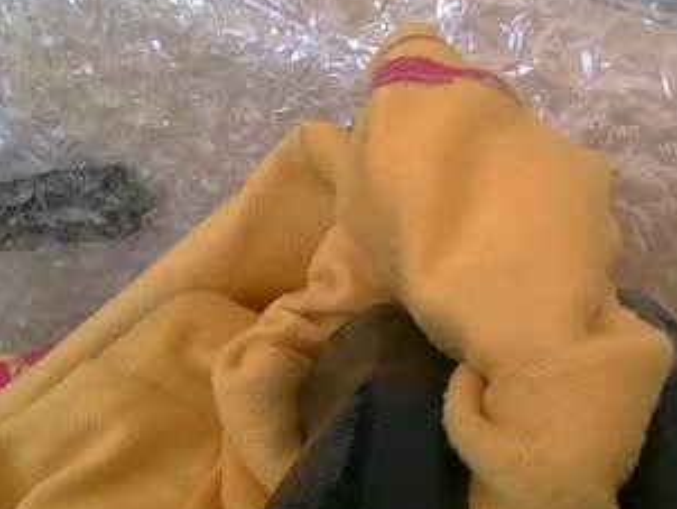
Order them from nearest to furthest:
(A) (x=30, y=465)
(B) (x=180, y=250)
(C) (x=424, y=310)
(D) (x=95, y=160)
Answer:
(C) (x=424, y=310)
(A) (x=30, y=465)
(B) (x=180, y=250)
(D) (x=95, y=160)

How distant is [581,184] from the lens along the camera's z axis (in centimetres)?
7.6

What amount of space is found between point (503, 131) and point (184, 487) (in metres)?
0.053

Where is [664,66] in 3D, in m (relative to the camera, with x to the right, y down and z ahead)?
(0.052, -0.030, 0.141)

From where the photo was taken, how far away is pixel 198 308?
0.398ft

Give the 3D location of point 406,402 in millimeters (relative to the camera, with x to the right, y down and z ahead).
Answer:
(5, 11, 64)

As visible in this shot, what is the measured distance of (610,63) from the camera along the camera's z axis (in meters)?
0.143

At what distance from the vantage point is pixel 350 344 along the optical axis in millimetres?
86

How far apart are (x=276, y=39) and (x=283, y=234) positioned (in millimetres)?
54

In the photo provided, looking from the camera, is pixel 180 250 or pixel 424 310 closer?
pixel 424 310

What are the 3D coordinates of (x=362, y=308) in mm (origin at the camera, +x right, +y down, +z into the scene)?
(3, 6, 97)

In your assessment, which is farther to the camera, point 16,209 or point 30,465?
point 16,209

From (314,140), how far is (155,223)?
0.264ft

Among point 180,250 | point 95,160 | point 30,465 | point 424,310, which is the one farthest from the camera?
point 95,160

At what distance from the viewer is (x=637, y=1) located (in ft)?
0.478

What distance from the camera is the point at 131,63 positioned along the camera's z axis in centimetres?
18.1

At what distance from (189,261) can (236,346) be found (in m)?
0.031

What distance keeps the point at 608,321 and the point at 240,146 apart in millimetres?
117

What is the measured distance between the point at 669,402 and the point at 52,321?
16.9cm

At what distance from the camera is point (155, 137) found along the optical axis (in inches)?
7.26

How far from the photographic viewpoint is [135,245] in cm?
19.4

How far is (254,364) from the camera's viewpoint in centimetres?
9.5
